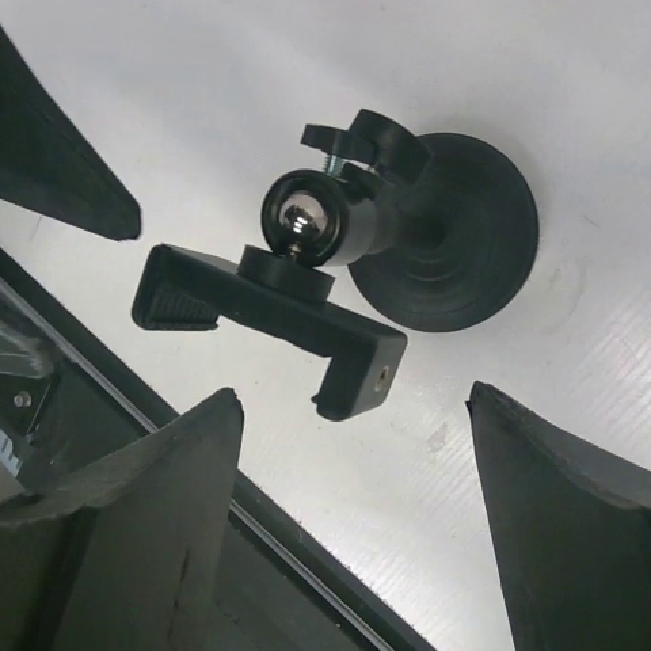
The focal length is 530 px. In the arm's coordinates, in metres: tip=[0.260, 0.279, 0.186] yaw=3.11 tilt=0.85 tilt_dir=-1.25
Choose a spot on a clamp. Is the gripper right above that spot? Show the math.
Clamp: pixel (270, 315)
Going straight down, the gripper lands at: (354, 395)
Offset right in the picture ~ -0.016 m
Offset up in the picture ~ 0.024 m
Picture right, in the arm's axes = (cos(yaw), sin(yaw)) = (cos(3.11), sin(3.11)) = (-1.000, 0.032)
Picture up, in the arm's axes = (-sin(yaw), cos(yaw)) = (-0.032, -1.000)
Move = offset right * picture right + offset up * picture up = -0.016 * (-1.000, 0.032) + 0.024 * (-0.032, -1.000) = (0.015, -0.025) m
Goal = tip + move = (0.260, 0.279) + (0.015, -0.025) = (0.275, 0.254) m
Length of the move = sqrt(0.015**2 + (-0.025)**2) = 0.029 m
Lined up (within 0.02 m)? 0.029 >= 0.02, so no
